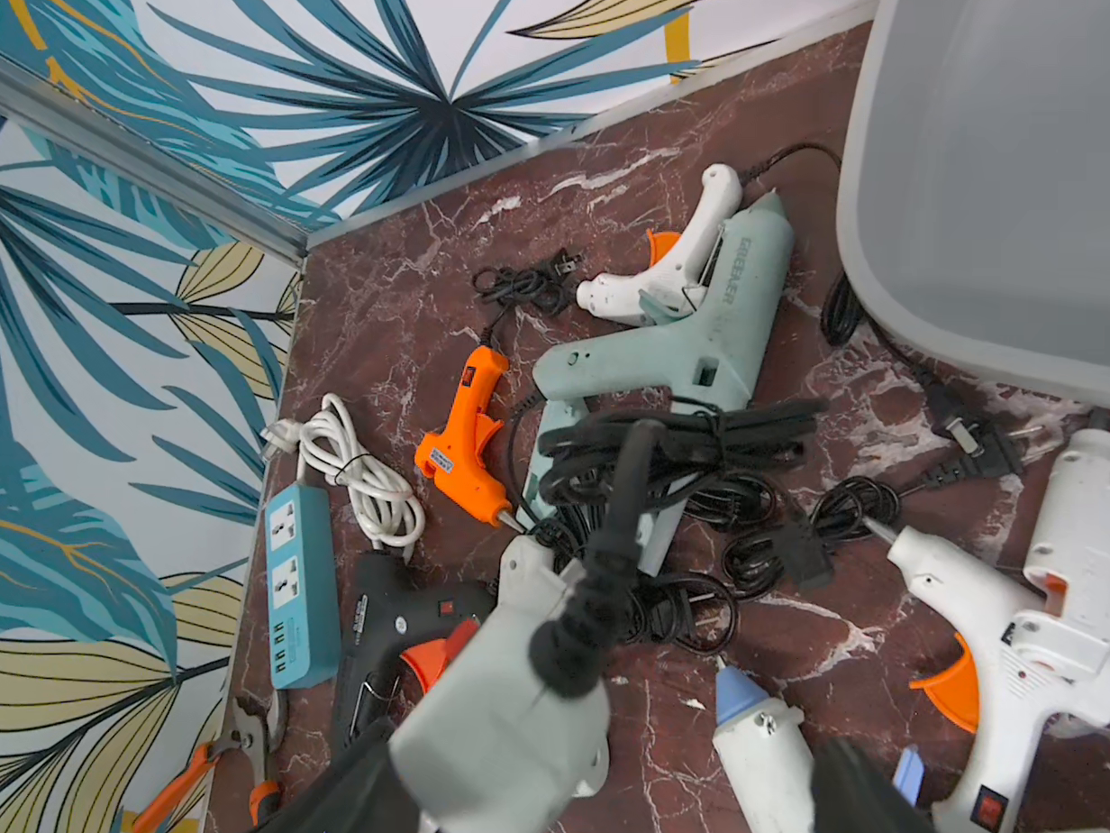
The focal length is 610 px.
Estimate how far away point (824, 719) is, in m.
0.321
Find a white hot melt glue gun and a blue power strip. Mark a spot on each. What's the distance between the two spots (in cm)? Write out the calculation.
White hot melt glue gun: at (652, 296), depth ≈ 40.6 cm
Blue power strip: at (297, 514), depth ≈ 53.7 cm
Offset across the image ≈ 34.1 cm
Depth offset = 53.7 - 40.6 = 13.1 cm
Total distance = √(offset across the image² + depth offset²) = √(34.1² + 13.1²) = 36.5 cm
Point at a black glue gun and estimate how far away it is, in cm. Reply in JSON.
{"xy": [400, 616], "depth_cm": 44.1}
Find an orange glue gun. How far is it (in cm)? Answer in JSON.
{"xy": [448, 458], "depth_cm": 47.2}
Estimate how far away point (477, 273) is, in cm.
51.1
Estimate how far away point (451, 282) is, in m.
0.558
